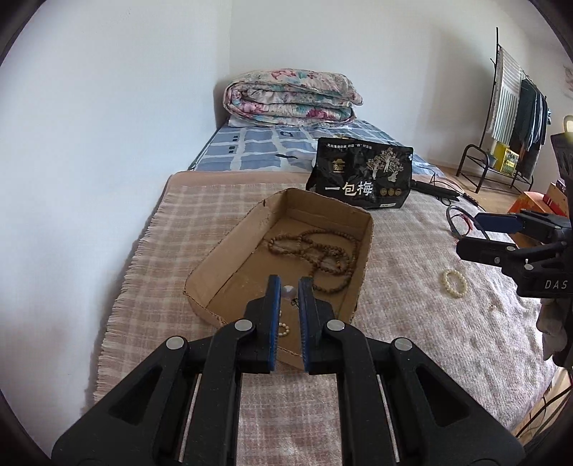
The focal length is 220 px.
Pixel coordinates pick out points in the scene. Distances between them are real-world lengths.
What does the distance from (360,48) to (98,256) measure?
6.100 feet

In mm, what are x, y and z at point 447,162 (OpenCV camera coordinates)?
(1713, -676, 1840)

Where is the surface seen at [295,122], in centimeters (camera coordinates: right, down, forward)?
(4.2, -55.5, 109.2)

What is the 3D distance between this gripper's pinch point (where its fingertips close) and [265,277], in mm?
182

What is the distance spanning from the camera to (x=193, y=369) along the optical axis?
63 millimetres

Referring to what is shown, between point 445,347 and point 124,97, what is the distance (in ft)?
2.111

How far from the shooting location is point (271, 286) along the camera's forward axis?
10.8 centimetres

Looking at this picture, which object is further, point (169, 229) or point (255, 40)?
point (255, 40)

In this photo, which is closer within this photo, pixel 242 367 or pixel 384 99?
pixel 242 367

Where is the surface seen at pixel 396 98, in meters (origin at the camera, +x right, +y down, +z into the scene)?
(0.906, -1.055, 1.451)

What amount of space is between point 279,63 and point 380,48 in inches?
31.87

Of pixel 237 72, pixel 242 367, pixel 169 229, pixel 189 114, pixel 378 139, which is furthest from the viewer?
pixel 237 72

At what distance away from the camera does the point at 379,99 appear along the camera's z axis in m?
1.456

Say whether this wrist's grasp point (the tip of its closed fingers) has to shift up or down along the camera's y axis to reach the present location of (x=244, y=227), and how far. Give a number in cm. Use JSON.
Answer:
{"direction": "up", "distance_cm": 3.3}

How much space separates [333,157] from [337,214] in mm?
113

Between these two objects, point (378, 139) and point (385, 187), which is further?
point (378, 139)

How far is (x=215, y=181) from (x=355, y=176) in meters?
0.335

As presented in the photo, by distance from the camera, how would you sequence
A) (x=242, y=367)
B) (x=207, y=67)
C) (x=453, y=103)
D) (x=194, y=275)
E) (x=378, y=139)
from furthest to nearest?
(x=453, y=103) > (x=378, y=139) > (x=207, y=67) > (x=194, y=275) > (x=242, y=367)

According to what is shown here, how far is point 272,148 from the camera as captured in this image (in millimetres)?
789

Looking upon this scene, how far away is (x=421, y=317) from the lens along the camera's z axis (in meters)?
0.258

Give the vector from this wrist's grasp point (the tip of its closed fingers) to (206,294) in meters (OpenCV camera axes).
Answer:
(-0.101, 0.051, 0.122)

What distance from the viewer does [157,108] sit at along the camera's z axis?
39.3cm

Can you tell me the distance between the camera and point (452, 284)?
30.3 cm

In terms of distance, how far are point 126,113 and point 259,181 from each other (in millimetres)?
355

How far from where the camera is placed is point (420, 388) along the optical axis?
0.043 metres

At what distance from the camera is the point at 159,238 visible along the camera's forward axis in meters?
0.353

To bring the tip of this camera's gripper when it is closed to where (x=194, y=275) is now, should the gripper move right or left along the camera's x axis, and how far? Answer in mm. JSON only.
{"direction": "left", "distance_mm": 104}
